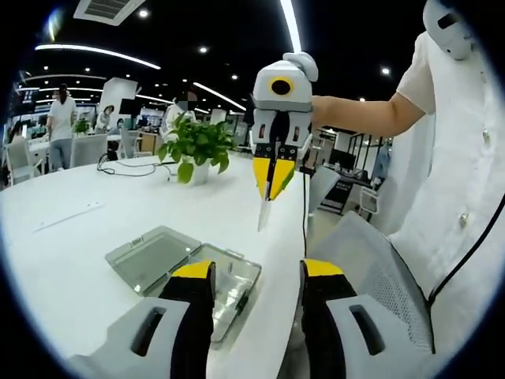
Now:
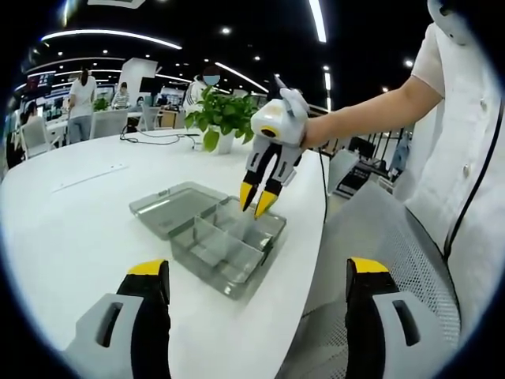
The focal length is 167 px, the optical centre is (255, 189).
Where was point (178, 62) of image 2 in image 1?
[158, 83]
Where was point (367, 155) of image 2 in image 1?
[348, 167]
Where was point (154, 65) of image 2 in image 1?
[134, 86]
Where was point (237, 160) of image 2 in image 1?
[214, 191]
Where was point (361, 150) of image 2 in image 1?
[342, 163]
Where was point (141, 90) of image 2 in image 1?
[121, 112]
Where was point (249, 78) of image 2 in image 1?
[227, 97]
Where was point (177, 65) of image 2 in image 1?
[157, 85]
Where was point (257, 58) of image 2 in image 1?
[234, 76]
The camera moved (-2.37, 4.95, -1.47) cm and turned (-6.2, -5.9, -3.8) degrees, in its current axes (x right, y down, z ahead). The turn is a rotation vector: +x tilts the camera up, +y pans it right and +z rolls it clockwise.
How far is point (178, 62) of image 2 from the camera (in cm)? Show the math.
Match in image 1: (158, 83)
Lens distortion: too large to triangulate
Depth by eye: about 385.5 cm
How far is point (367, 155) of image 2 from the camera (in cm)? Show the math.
Match in image 1: (348, 167)
Lens distortion: too large to triangulate
Depth by eye: about 278.2 cm
